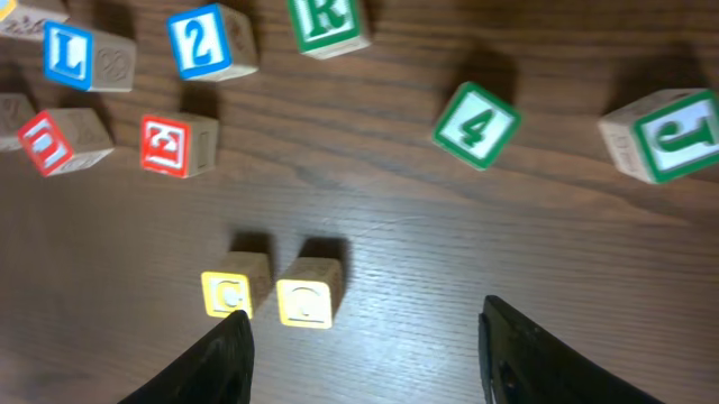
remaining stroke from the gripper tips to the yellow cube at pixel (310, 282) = 9 cm
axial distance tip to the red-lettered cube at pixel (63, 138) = 13 cm
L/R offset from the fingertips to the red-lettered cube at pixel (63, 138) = left by 17 cm
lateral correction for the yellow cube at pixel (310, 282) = left
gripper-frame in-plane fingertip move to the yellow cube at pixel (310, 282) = left by 3 cm, then down by 5 cm
